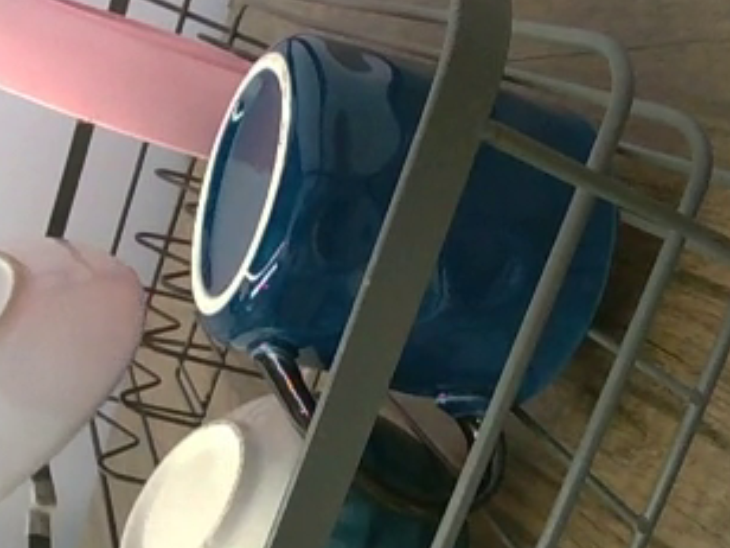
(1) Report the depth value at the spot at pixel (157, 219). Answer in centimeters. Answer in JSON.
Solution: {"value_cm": 80.2}
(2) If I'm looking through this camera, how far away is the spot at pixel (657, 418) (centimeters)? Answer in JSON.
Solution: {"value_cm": 24.0}
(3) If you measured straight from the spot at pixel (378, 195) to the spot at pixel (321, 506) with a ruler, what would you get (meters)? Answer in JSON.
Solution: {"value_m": 0.081}
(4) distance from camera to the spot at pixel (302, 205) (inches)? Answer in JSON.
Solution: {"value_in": 8.1}
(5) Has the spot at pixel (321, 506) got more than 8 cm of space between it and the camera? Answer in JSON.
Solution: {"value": true}
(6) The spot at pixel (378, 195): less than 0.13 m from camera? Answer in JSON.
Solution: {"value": false}
